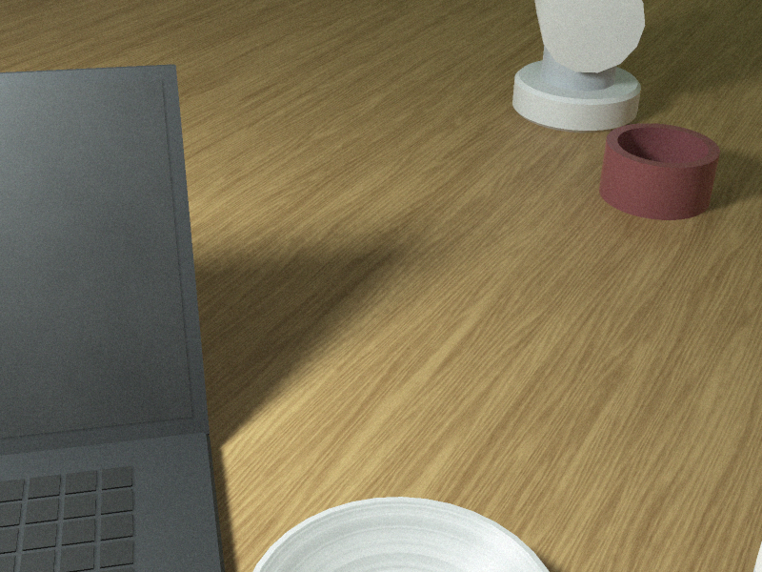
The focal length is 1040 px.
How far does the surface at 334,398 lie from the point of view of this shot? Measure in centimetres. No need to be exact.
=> About 65 cm
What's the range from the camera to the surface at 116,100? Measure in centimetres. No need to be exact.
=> About 60 cm
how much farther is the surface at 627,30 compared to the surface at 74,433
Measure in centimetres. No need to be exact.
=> About 39 cm
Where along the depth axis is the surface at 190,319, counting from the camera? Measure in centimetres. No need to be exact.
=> About 60 cm
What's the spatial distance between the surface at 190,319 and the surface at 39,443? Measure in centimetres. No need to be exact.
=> About 11 cm
